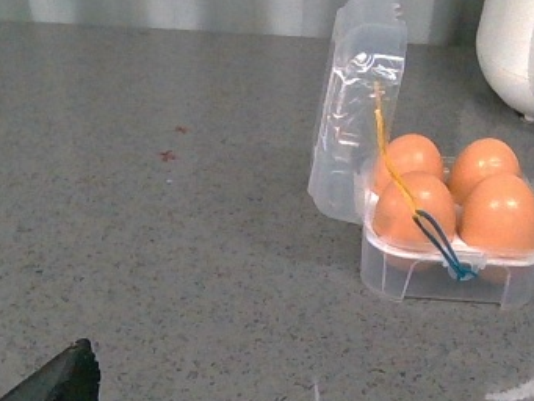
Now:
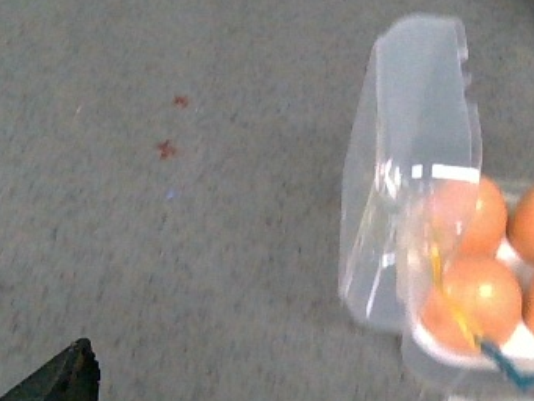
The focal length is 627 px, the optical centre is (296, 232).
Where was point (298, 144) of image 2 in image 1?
[277, 157]
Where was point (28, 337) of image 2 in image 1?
[42, 259]
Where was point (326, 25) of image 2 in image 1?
[303, 94]
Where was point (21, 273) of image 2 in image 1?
[38, 222]
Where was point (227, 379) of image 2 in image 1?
[212, 288]
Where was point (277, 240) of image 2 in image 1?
[258, 210]
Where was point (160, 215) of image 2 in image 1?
[159, 192]
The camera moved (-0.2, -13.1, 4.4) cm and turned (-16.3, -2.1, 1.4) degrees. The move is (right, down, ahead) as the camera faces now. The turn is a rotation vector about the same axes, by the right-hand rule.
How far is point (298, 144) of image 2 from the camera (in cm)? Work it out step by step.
In image 1: (277, 157)
Lens distortion: small
With the camera's turn undone = (277, 157) rotated by (16.3, 2.1, -1.4) degrees = (295, -35)
Parallax in y = -35 - 144 = -179 px
Pixels from centre = -35 - 232 = -267 px
Depth = (focal length · move down - pixels from centre · move ahead) / parallax = (627 · (-13.1) - (-267) · 4.4) / (-179) = (-8213.7 - (-1174.8)) / (-179) = -7038.9 / (-179) = 39.3 cm
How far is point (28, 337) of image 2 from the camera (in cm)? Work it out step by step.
In image 1: (42, 259)
Lens distortion: small
With the camera's turn undone = (42, 259) rotated by (16.3, 2.1, -1.4) degrees = (61, 85)
Parallax in y = 85 - 337 = -252 px
Pixels from centre = 85 - 232 = -147 px
Depth = (focal length · move down - pixels from centre · move ahead) / parallax = (627 · (-13.1) - (-147) · 4.4) / (-252) = (-8213.7 - (-646.8)) / (-252) = -7566.9 / (-252) = 30.0 cm
